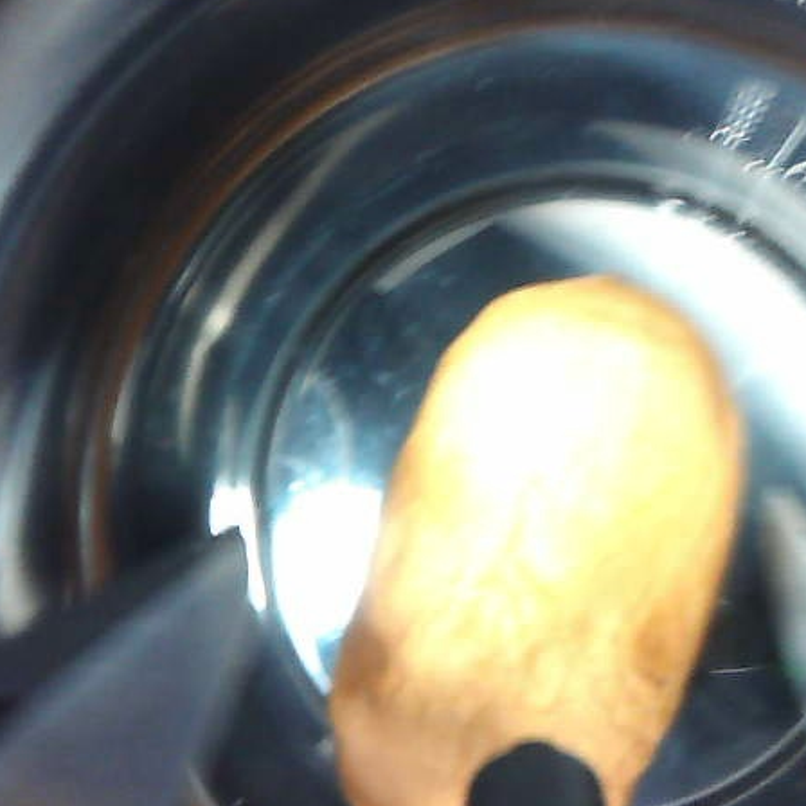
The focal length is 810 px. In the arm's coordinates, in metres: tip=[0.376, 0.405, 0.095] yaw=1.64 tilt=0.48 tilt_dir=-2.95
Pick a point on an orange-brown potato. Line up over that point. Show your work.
Orange-brown potato: pixel (556, 533)
Going straight down, the gripper lands at: (520, 533)
Error right in the picture ≈ 0.006 m
Error up in the picture ≈ 0.003 m
Picture right, in the arm's axes = (cos(yaw), sin(yaw)) = (cos(1.64), sin(1.64)) = (-0.069, 0.998)
Picture up, in the arm's axes = (-sin(yaw), cos(yaw)) = (-0.998, -0.069)
Move = error right · picture right + error up · picture up = 0.006 · (-0.069, 0.998) + 0.003 · (-0.998, -0.069) = (-0.003, 0.006) m
New position = tip + move = (0.376, 0.405) + (-0.003, 0.006) = (0.373, 0.411) m
Length of the move = √((-0.003)² + 0.006²) = 0.007 m
Lined up before the move (within 0.02 m)? 0.007 < 0.02, so yes
